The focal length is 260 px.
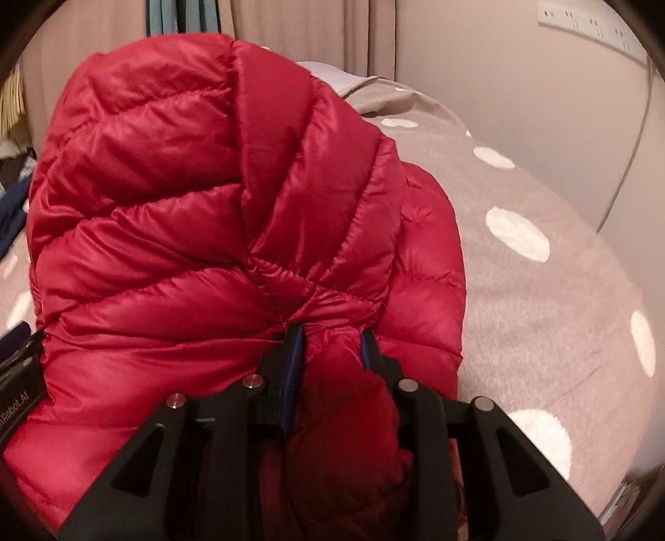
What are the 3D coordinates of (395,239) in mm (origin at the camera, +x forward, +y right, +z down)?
(122, 30, -16)

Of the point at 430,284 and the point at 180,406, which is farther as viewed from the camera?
the point at 430,284

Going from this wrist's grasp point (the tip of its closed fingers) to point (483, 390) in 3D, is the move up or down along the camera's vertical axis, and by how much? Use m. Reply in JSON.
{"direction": "down", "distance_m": 0.021}

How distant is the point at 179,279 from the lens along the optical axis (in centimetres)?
9.2

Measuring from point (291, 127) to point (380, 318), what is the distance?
95 mm

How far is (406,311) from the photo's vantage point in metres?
0.118

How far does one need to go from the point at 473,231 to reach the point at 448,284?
88 millimetres

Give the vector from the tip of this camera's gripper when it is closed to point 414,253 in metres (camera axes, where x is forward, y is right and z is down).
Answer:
(0.004, 0.043, -0.047)

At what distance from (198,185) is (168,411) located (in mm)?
82

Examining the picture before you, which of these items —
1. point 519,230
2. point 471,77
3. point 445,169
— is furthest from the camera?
point 471,77

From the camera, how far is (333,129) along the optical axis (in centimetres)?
9.7

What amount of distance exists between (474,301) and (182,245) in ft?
0.511

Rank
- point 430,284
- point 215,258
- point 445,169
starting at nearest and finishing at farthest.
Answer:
point 215,258
point 430,284
point 445,169

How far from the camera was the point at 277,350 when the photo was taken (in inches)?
3.67

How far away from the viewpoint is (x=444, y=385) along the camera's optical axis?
0.091 metres

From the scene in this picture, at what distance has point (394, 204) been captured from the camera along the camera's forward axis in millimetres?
116

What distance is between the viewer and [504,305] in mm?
134

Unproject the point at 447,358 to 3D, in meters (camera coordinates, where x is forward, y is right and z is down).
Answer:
(0.101, 0.050, 0.038)

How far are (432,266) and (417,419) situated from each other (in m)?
0.086

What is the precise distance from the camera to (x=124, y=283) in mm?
84

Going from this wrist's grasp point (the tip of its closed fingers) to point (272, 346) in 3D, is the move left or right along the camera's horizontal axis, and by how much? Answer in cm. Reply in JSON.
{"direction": "left", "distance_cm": 2.8}

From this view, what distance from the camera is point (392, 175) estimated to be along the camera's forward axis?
0.115 m

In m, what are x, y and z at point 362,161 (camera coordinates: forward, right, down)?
(0.106, 0.013, -0.050)

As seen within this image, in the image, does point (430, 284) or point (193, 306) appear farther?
point (430, 284)

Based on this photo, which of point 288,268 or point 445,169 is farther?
point 445,169

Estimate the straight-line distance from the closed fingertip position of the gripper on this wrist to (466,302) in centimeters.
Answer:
8.1

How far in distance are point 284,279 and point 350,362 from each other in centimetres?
4.2
